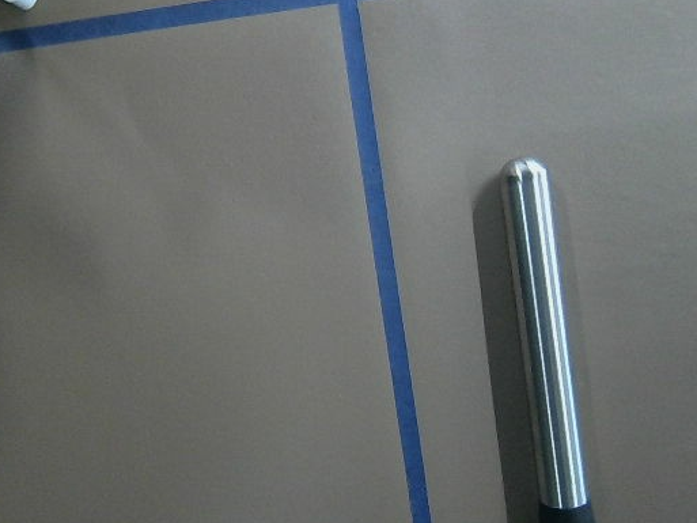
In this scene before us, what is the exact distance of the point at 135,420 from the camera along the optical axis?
0.327 metres

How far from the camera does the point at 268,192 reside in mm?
316

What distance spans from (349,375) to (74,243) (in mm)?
154

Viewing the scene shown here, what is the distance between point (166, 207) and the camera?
1.036ft

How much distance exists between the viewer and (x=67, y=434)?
0.327m

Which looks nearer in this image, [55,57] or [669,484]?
[55,57]

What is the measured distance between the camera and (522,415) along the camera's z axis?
0.331 metres

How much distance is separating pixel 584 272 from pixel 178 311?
0.208m

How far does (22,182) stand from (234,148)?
10.6 centimetres

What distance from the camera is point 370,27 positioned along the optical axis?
309 millimetres

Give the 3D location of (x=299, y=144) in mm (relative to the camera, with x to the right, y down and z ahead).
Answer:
(-24, -58, 314)

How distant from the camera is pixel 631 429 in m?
0.333

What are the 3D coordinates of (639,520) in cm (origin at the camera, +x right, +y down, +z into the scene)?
(15.6, 13.9, 33.8)

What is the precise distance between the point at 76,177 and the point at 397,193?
159mm

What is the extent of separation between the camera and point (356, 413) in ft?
1.079

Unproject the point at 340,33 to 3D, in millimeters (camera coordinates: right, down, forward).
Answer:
(-4, -112, 309)

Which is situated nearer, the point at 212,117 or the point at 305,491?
the point at 212,117

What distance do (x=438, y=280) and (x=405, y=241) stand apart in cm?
2.6

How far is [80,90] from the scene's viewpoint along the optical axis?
309 millimetres

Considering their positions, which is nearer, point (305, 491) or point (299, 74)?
point (299, 74)

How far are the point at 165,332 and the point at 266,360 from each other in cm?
5.4
